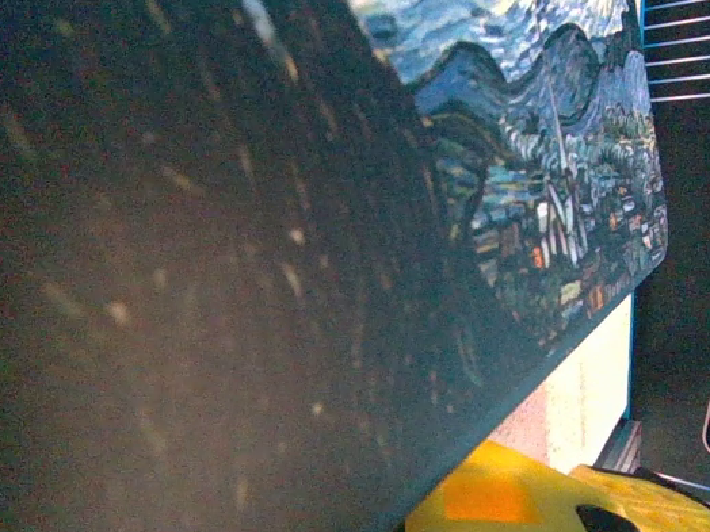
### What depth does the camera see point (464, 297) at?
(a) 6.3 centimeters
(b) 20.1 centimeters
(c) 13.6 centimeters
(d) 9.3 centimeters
a

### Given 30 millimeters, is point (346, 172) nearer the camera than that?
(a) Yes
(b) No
b

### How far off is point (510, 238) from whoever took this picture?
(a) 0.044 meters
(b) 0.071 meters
b

